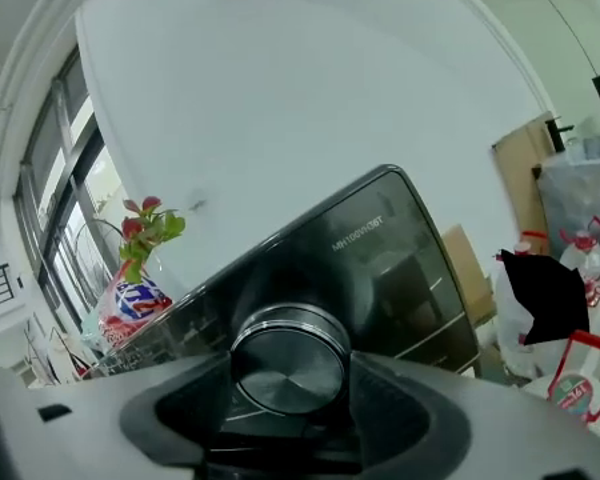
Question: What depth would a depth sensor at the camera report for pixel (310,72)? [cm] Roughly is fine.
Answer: 76 centimeters.

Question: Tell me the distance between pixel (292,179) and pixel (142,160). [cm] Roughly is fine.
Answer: 87 centimeters.

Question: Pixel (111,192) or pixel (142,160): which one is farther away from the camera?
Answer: Pixel (111,192).

